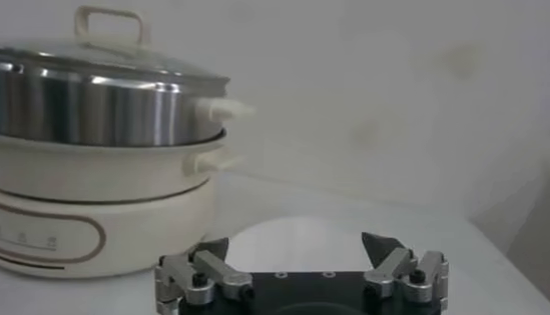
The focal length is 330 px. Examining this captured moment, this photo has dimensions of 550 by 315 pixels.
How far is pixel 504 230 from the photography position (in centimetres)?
68.8

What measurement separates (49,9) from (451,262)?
3.274 feet

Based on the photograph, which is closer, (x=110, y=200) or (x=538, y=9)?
(x=110, y=200)

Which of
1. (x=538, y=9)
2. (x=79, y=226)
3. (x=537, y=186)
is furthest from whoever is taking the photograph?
(x=537, y=186)

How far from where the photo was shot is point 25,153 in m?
0.29

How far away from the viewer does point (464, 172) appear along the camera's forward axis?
2.231ft

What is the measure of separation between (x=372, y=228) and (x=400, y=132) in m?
0.23

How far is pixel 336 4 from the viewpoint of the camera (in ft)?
2.19

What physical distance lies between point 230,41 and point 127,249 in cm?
53.0

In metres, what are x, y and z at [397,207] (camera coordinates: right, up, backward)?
(0.259, -0.106, -0.692)

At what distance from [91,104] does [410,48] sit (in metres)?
0.59

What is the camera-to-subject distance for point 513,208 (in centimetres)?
67.6

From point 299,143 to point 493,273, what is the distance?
0.42 meters

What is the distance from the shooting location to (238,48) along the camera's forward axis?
2.411 feet

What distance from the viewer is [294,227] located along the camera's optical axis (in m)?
0.49

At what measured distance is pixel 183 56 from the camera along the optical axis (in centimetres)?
75.9

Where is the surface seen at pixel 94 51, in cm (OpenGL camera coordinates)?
(-17.2, 10.1, -31.9)

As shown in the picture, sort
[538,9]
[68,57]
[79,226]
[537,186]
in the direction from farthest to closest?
[537,186] > [538,9] > [79,226] > [68,57]

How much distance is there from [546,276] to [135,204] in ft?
2.74

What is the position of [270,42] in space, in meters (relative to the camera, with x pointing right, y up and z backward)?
(-0.008, 0.246, -0.713)

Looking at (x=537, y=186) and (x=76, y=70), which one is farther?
(x=537, y=186)

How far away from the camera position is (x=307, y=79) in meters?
0.70
